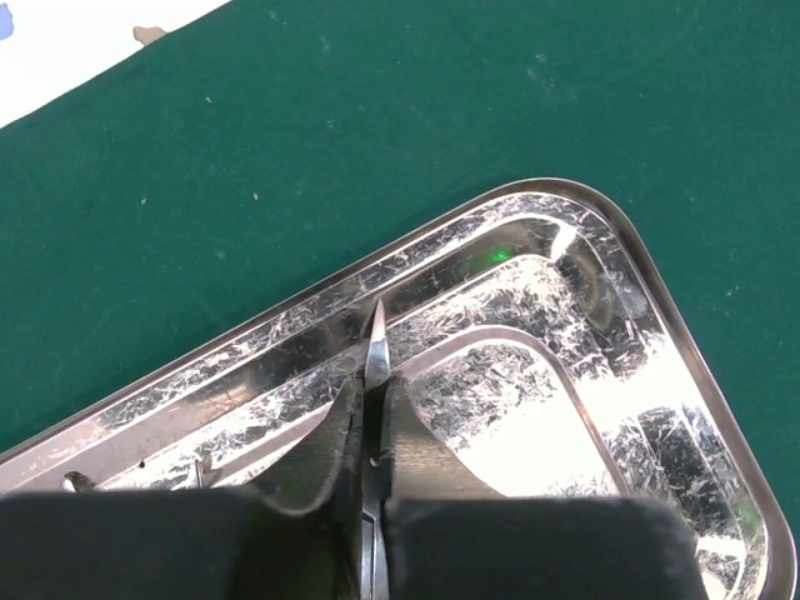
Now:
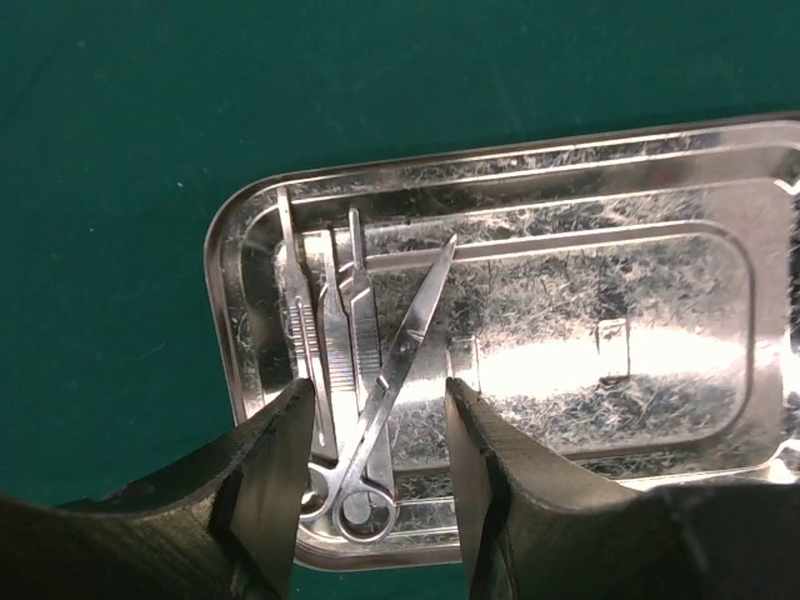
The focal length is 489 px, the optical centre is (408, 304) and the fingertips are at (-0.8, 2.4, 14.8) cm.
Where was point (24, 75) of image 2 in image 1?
out of view
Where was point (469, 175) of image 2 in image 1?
[181, 390]
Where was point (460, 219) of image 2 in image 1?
[199, 437]
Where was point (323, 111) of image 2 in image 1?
out of view
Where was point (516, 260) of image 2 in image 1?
[279, 458]
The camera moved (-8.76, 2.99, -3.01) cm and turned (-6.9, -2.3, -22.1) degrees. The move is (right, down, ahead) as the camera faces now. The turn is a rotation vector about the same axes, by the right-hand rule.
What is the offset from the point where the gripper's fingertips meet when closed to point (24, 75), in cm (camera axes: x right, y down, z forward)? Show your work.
Match in image 1: out of view, so can't triangulate
Depth by eye ≈ 18.2 cm
Right of the camera ≈ -14.5 cm
Down from the camera ≈ -8.6 cm
From the fingertips = (right, down, depth) - fingertips = (-14.5, -8.6, 18.2) - (-0.8, 2.4, 14.8) = (-13.7, -11.0, 3.4) cm
Is that point where the fingertips would close? no
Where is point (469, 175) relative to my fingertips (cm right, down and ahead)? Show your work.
Match in image 1: (181, 390)
Lens distortion: small
With the camera's turn undone = (181, 390) rotated by (6.9, 2.3, 22.1) degrees = (201, 245)
Parallax in x = 201 - 469 = -268 px
Pixels from centre = 201 - 408 = -207 px
Depth = (focal length × move right - pixels from centre × move ahead) / parallax = (489 × (-8.76) - (-207) × (-3.01)) / (-268) = (-4283.64 - 623.07) / (-268) = -4906.71 / (-268) = 18.3 cm
Right of the camera = (x - centre x) × depth / focal length = (469 - 408) × 18.3 / 489 = 2.3 cm
Down from the camera = (y - centre y) × depth / focal length = (175 - 304) × 18.3 / 489 = -4.8 cm
From the fingertips = (right, down, depth) - fingertips = (2.3, -4.8, 18.3) - (-0.8, 2.4, 14.8) = (3.1, -7.2, 3.5) cm
Is that point where the fingertips would close? no
